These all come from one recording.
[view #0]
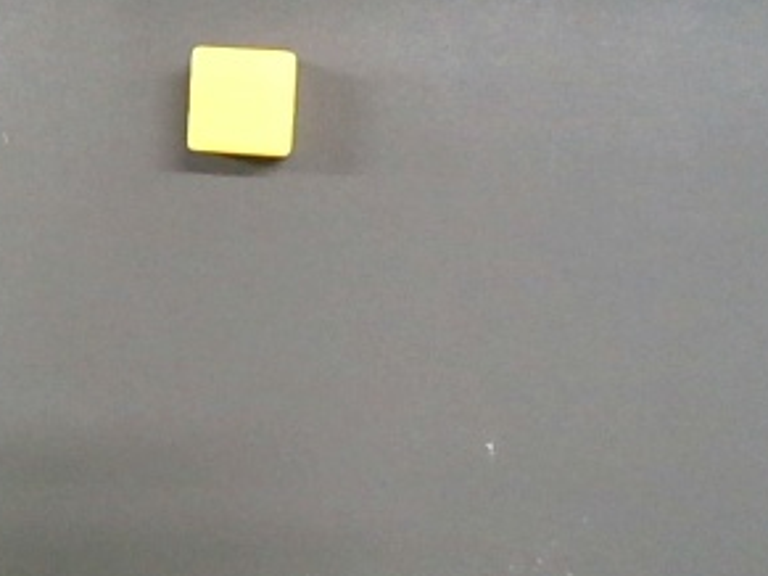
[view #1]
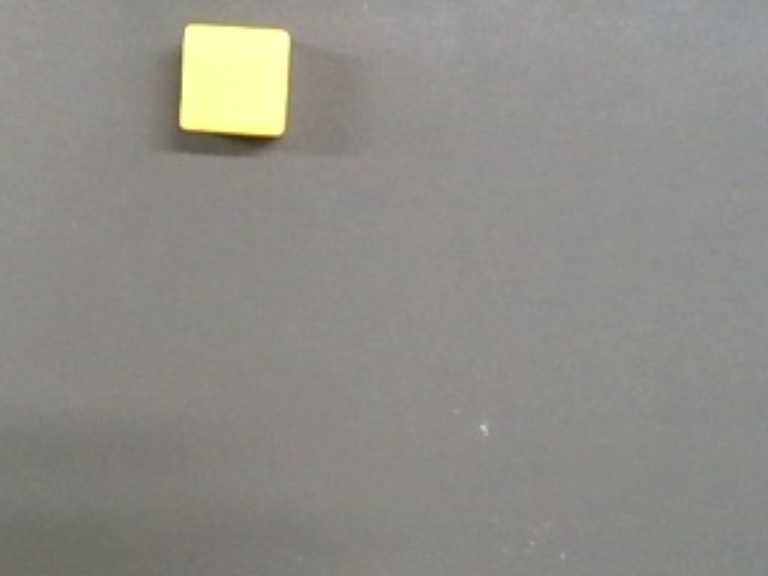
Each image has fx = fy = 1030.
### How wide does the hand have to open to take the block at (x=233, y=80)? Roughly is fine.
2 inches

